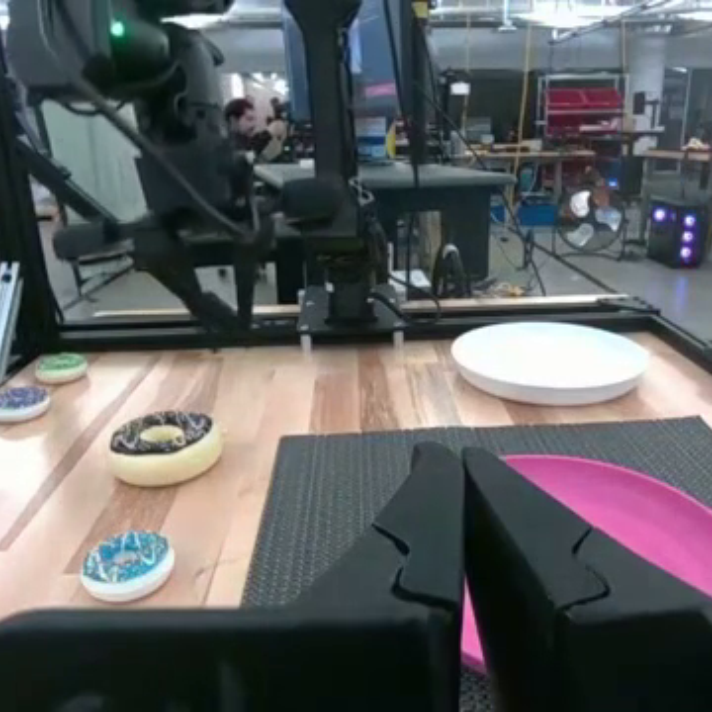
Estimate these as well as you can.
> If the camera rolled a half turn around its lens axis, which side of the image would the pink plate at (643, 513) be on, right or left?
left
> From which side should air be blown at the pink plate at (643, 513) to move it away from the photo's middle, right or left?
left
